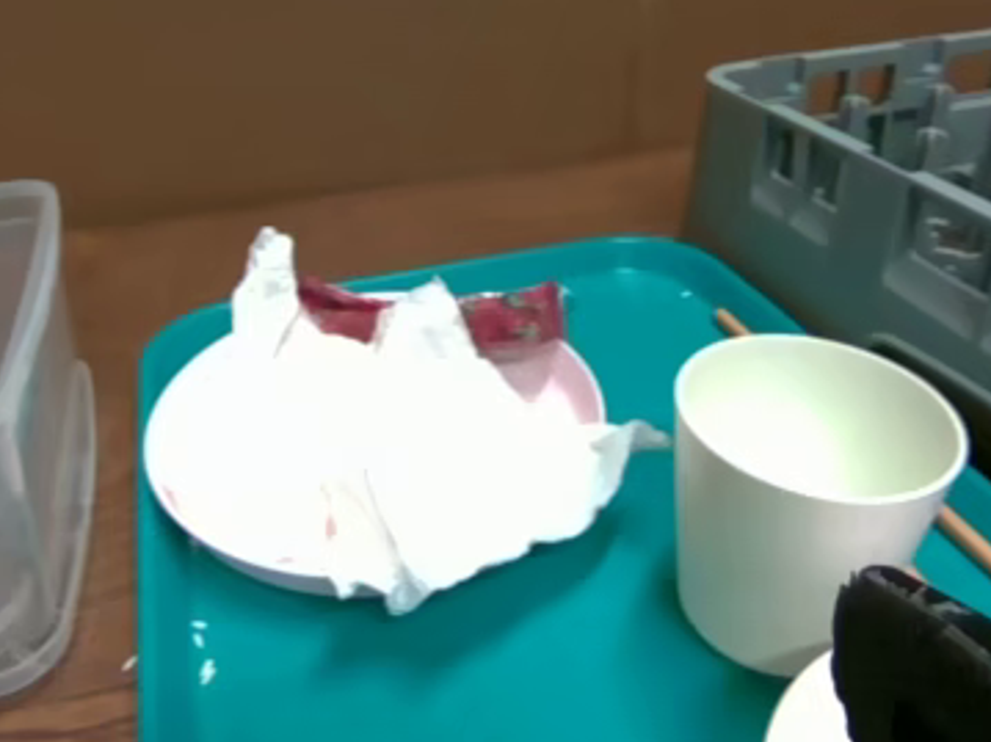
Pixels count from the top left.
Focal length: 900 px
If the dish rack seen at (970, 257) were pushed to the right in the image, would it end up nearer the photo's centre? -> no
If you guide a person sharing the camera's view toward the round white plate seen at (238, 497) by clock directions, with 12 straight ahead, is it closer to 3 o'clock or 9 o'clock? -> 9 o'clock
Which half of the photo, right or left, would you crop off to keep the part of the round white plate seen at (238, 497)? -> right
